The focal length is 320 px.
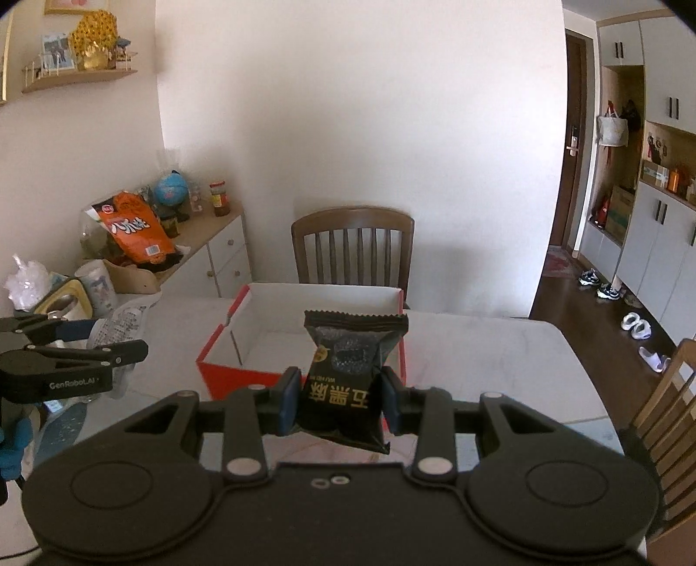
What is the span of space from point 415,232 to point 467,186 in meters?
0.27

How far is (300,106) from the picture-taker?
3.301ft

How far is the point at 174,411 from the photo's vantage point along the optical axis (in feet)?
0.26

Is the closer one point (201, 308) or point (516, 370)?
point (516, 370)

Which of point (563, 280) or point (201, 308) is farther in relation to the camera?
point (563, 280)

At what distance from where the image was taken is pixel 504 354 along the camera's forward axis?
1.754 ft

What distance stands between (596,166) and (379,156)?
7.641ft

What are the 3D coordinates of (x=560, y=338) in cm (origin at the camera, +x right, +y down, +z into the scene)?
(45.1, 8.2, 55.5)

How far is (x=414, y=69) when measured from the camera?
2.896ft

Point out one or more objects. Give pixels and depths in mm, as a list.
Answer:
- wooden chair (352, 248): 1242 mm
- black snack packet (348, 379): 133 mm

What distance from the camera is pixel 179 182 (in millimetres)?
1122

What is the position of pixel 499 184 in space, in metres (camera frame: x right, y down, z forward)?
(0.592, -0.427, 1.059)

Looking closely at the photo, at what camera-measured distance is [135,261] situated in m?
0.78

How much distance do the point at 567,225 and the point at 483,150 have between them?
219.8 centimetres

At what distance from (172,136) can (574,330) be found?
8.096 ft

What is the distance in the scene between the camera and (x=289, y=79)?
95.3 cm

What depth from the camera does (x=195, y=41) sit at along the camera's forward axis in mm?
867

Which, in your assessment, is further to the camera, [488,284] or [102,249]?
[488,284]
